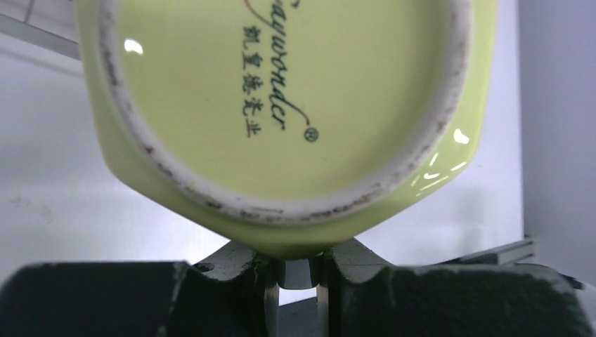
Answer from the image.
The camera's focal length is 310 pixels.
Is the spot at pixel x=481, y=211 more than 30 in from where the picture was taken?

No.

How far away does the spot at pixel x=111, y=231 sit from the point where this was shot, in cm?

24.9

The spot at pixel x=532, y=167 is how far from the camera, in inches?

29.2

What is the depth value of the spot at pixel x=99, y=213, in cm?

24.4

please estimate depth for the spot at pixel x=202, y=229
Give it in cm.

29.0

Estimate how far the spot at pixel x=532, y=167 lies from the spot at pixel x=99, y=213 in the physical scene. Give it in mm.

885

